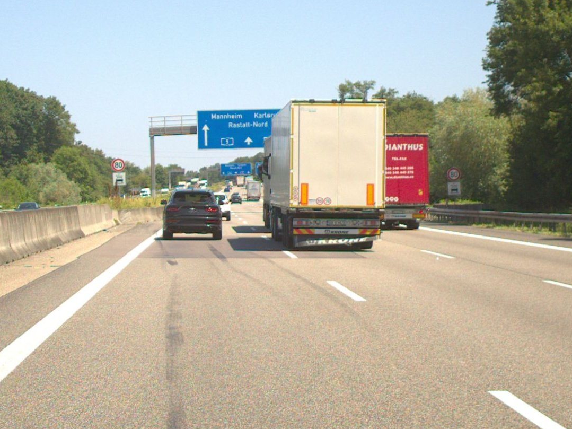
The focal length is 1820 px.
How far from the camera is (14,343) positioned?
18.3 metres

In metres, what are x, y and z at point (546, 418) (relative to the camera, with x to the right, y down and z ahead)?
(1.77, 1.37, 12.44)

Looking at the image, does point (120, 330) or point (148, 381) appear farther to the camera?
point (120, 330)

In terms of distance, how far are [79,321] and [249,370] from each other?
6012mm

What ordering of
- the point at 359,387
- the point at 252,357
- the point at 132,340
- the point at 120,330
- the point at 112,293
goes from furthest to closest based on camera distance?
the point at 112,293 > the point at 120,330 > the point at 132,340 > the point at 252,357 > the point at 359,387

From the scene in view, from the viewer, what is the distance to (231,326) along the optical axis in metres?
20.5

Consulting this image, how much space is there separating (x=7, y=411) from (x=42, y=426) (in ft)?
2.70

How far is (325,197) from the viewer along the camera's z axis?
47307mm

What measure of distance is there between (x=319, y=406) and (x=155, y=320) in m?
8.71

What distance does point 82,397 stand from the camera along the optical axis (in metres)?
13.6

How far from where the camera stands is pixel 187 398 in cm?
1351

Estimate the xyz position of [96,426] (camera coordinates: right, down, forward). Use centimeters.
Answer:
(-123, 137, 1176)

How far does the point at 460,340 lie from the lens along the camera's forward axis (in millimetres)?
18896

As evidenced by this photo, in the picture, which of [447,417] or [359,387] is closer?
[447,417]

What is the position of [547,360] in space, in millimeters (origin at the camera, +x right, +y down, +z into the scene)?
(2369, 1321, 16594)

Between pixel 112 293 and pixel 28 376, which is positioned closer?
pixel 28 376

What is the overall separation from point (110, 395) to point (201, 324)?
24.6 feet

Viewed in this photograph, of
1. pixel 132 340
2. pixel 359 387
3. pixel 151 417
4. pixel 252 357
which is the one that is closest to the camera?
pixel 151 417

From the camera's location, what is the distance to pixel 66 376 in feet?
49.4

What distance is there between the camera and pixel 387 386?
14.3 metres

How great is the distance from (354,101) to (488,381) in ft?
108

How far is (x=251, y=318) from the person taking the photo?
22.0m

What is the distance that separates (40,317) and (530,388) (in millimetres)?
9146
